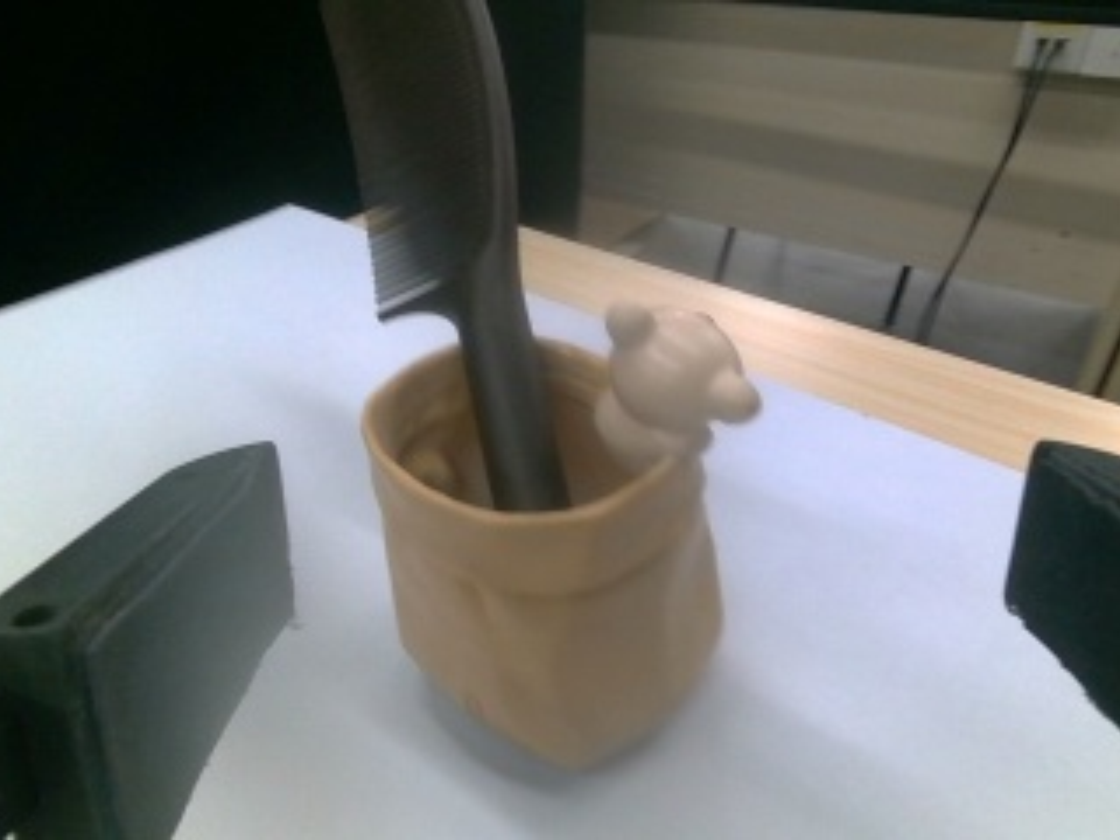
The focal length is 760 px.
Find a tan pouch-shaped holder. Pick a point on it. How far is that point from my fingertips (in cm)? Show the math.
Where the fingertips would meet: pixel (640, 463), depth ≈ 11.2 cm
Tan pouch-shaped holder: pixel (558, 603), depth ≈ 15.0 cm
Forward = object depth - fingertip depth = 15.0 - 11.2 = 3.8 cm
Right of the fingertips ≈ -1.3 cm
Down from the fingertips ≈ 3.0 cm
Distance = sqrt(forward^2 + right^2 + down^2) = sqrt(3.8^2 + (-1.3)^2 + 3.0^2) = 5.0 cm
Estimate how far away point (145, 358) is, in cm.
35.3
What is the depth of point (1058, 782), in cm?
17.3
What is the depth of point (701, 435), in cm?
15.4
